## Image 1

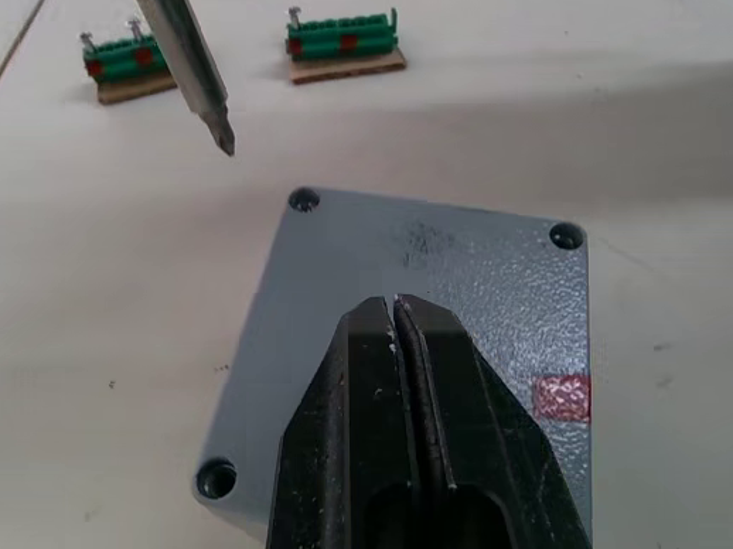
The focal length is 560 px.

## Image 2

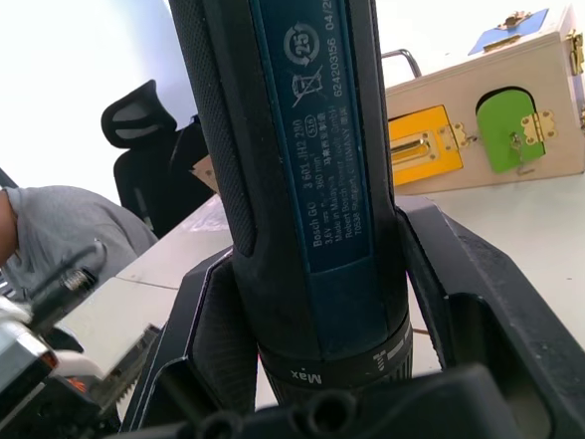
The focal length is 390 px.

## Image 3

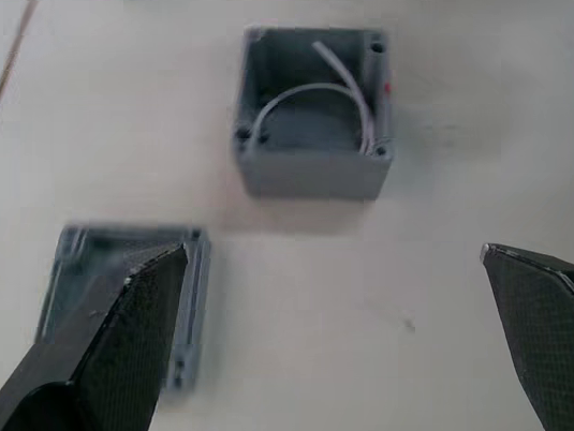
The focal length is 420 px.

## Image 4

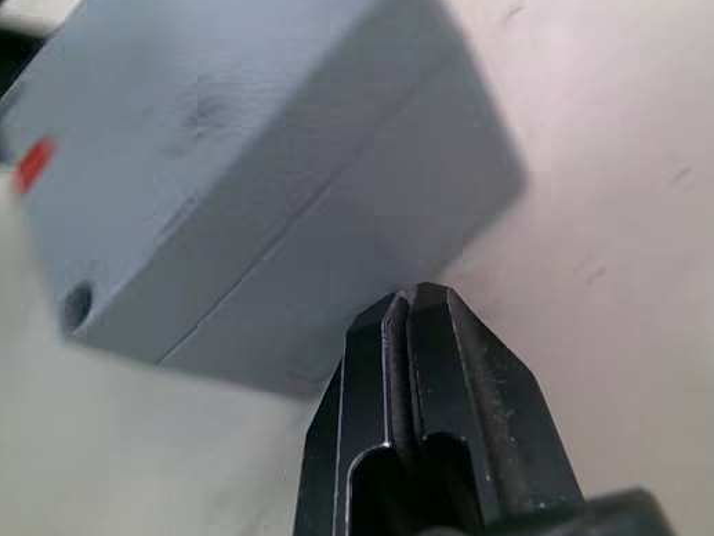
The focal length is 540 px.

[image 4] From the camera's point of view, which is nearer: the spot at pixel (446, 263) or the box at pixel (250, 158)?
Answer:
box at pixel (250, 158)
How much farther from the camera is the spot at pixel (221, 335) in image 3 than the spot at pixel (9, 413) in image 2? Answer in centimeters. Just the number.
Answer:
6.8
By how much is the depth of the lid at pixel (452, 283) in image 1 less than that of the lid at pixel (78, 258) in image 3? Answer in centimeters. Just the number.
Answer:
8.2
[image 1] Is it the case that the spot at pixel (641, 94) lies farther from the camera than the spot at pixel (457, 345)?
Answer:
Yes.
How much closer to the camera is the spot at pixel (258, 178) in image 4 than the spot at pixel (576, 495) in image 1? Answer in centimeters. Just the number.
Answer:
2.2
